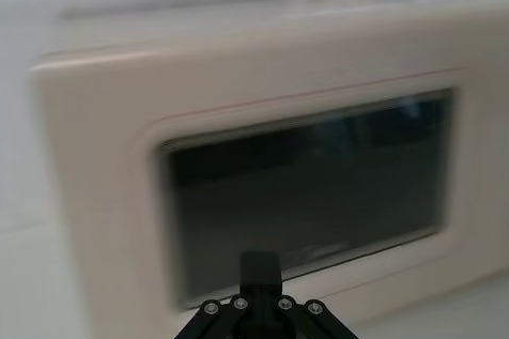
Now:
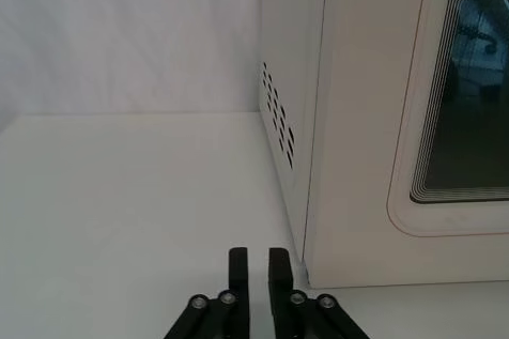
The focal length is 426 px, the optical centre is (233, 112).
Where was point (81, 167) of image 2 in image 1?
out of view
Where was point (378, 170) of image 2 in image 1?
[135, 297]
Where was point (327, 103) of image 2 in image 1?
[71, 257]
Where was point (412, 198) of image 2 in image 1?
[175, 310]
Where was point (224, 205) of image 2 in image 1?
[45, 331]
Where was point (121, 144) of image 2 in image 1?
out of view
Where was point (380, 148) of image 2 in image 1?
[130, 280]
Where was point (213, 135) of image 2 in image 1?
[45, 249]
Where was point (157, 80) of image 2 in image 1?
out of view
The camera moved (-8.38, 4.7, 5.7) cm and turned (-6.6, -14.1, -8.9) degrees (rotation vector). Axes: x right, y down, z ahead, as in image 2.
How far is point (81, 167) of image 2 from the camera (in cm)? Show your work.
Match in image 1: out of view, so can't triangulate
Estimated depth: about 41.0 cm
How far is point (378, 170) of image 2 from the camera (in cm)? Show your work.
Match in image 1: (135, 297)
Lens distortion: small
With the camera's turn undone = (135, 297) rotated by (6.6, 14.1, 8.9) degrees = (221, 228)
Disparity in x = 221 - 378 = -157 px
Pixels from centre = 221 - 233 = -12 px
Depth = (focal length * move right - pixels from centre * move ahead) / disparity = (426 * (-8.38) - (-12) * 5.7) / (-157) = (-3569.88 - (-68.4)) / (-157) = -3501.48 / (-157) = 22.3 cm
